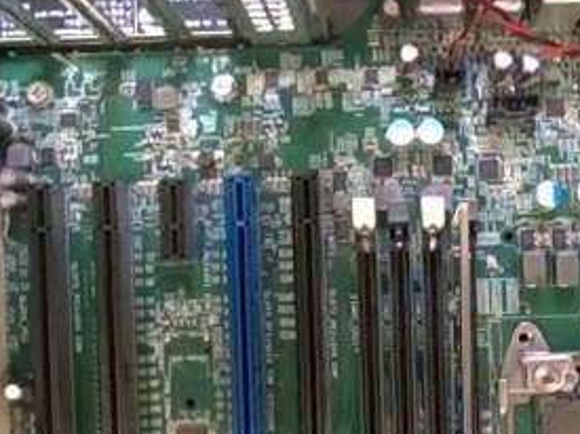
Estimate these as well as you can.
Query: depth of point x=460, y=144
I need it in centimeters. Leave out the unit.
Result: 26.6
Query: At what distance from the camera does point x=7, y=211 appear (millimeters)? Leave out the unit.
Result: 278
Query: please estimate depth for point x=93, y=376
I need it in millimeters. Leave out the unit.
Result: 271
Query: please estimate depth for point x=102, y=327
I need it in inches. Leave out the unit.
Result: 10.5
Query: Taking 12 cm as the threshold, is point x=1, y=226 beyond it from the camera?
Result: yes
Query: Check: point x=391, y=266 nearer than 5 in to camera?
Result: no
